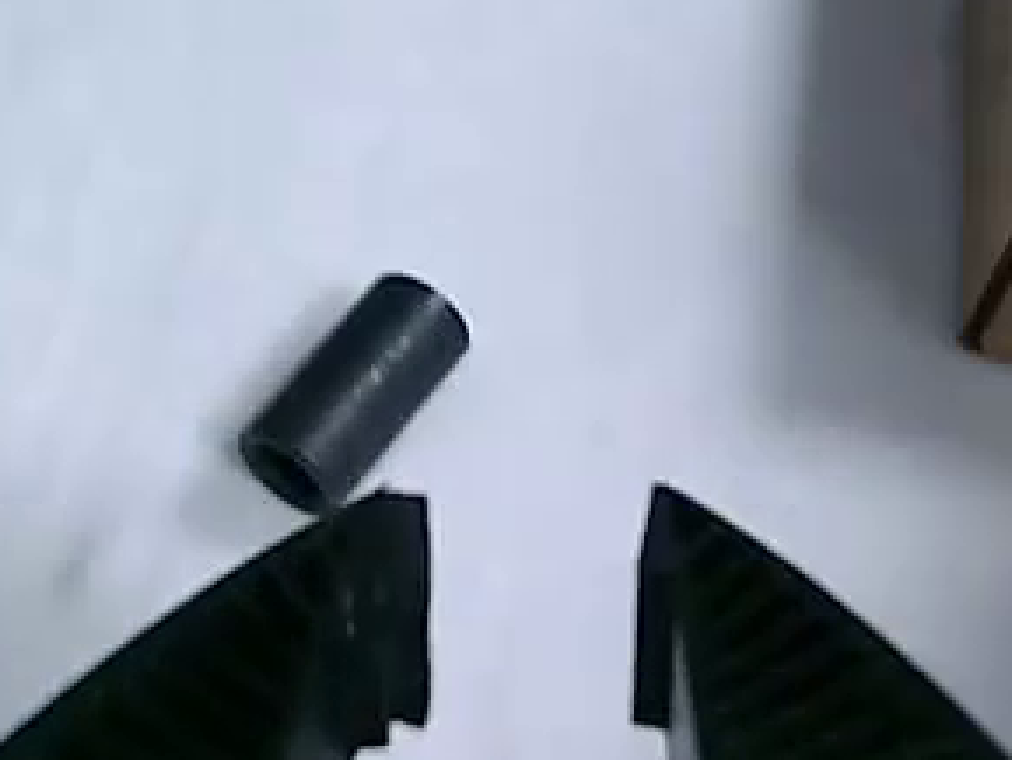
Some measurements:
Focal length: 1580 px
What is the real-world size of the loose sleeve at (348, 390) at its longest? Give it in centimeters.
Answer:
3.8 cm.
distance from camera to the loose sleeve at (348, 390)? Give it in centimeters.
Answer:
22.4 cm.
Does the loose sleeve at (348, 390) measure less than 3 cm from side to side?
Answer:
Yes.
